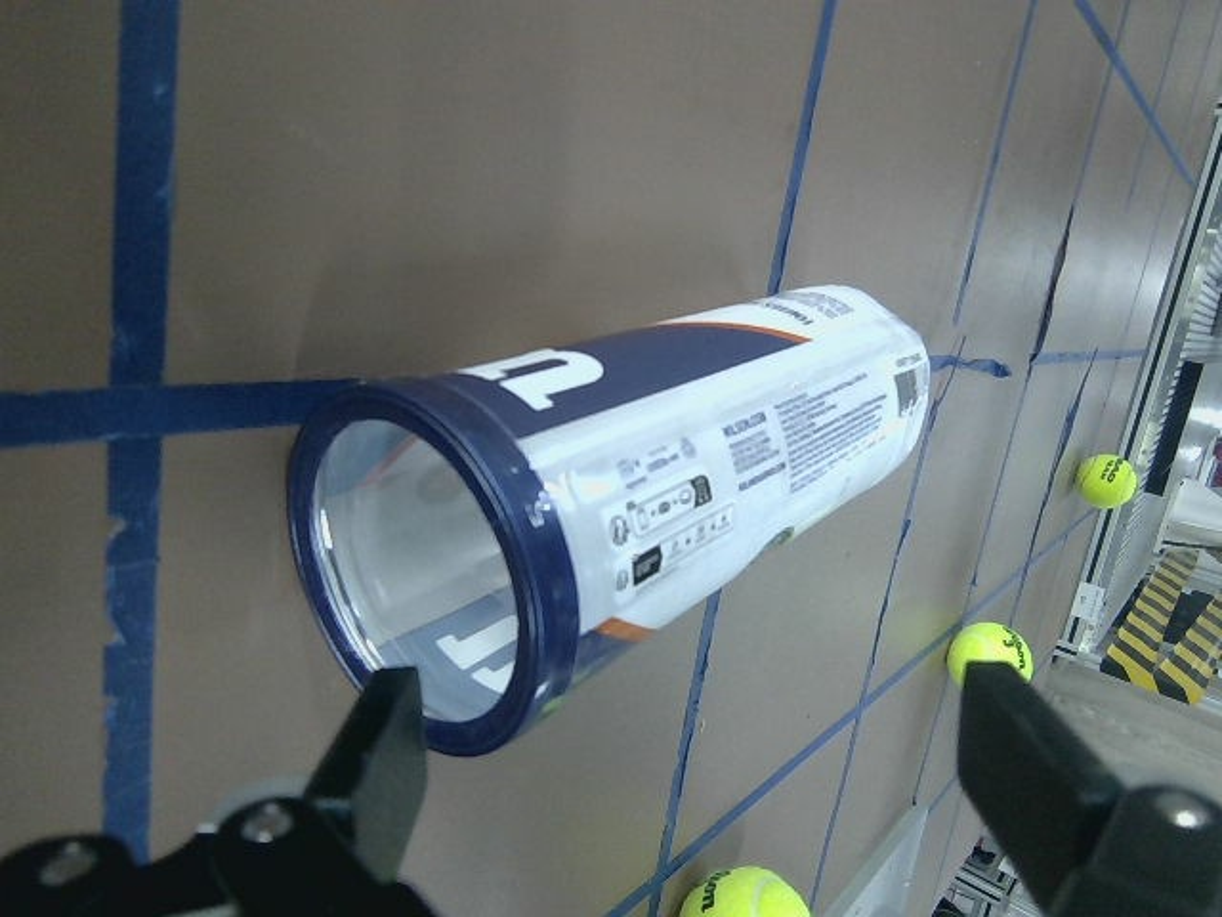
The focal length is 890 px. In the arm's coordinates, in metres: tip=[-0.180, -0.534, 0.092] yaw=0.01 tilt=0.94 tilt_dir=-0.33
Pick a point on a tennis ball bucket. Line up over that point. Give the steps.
Tennis ball bucket: at (503, 520)
Spot straight below the gripper: (597, 625)
Gap right in the image ≈ -0.013 m
Gap up in the image ≈ 0.027 m
Image right, in the arm's axes = (cos(yaw), sin(yaw)) = (cos(0.01), sin(0.01)) = (1.000, 0.010)
Image up, in the arm's axes = (-sin(yaw), cos(yaw)) = (-0.010, 1.000)
Move = gap right · image right + gap up · image up = -0.013 · (1.000, 0.010) + 0.027 · (-0.010, 1.000) = (-0.013, 0.027) m
Goal = tip + move = (-0.180, -0.534) + (-0.013, 0.027) = (-0.193, -0.507) m
Distance to move = √((-0.013)² + 0.027²) = 0.030 m
Lined up before the move (within 0.02 m)? 0.030 ≥ 0.02, so no
